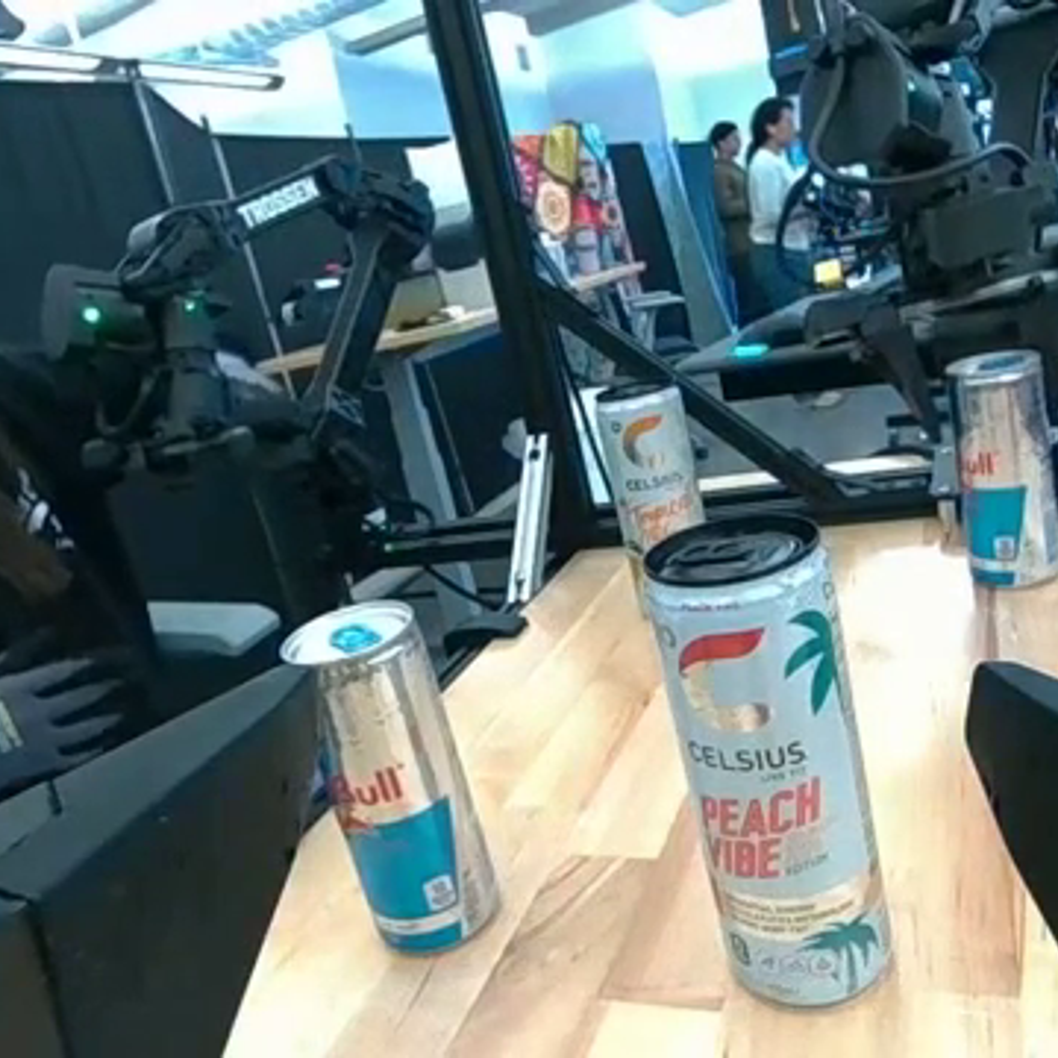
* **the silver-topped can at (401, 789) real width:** 52 millimetres
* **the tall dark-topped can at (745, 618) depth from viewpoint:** 270 millimetres
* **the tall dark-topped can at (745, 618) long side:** 161 millimetres
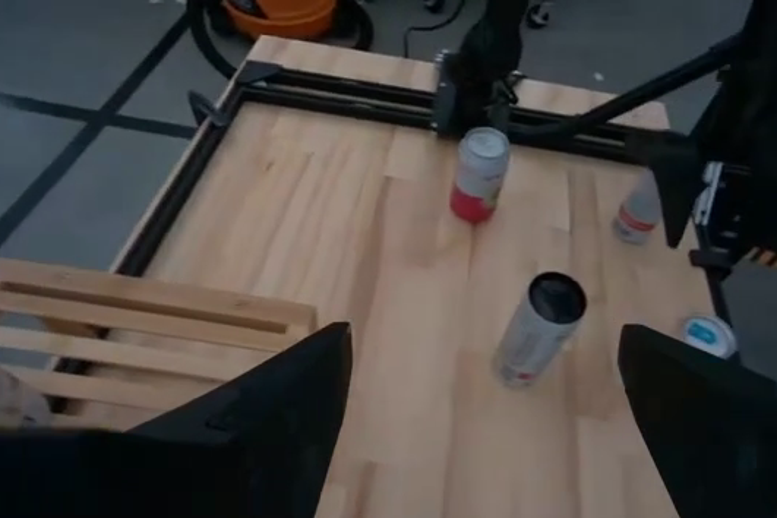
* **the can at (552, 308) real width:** 52 millimetres
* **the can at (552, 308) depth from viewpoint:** 424 millimetres
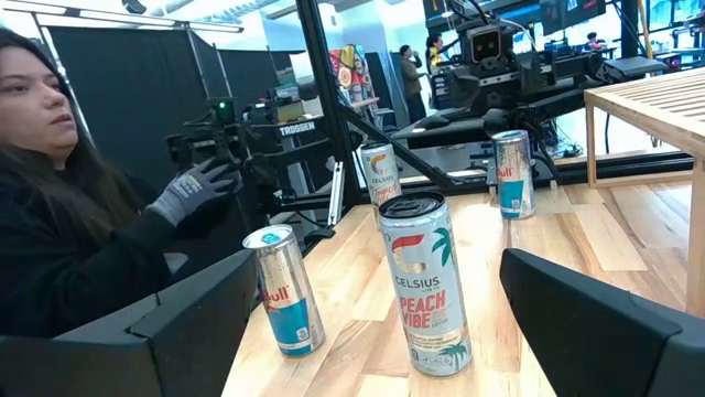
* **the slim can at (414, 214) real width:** 54 millimetres
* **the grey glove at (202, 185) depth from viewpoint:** 630 millimetres
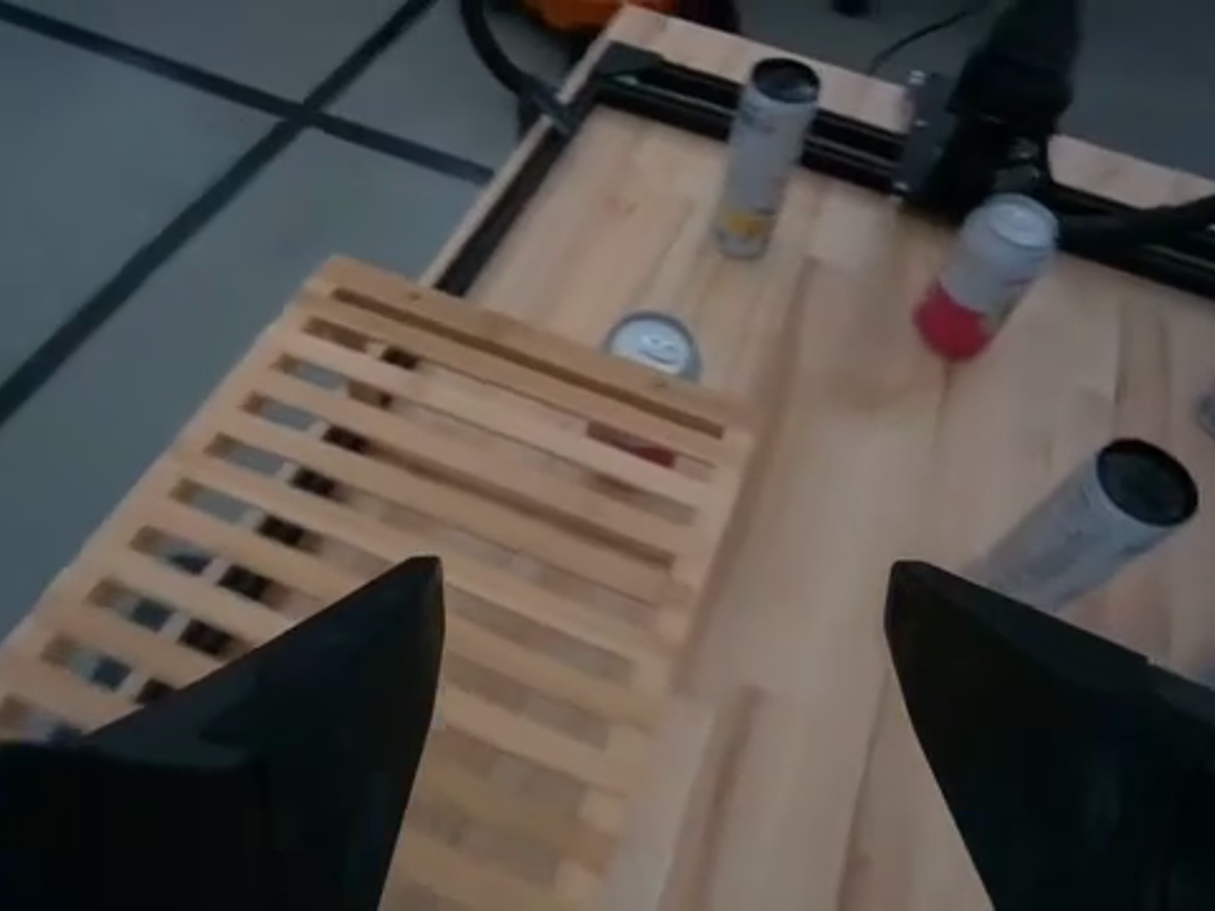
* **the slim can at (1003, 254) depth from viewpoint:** 589 millimetres
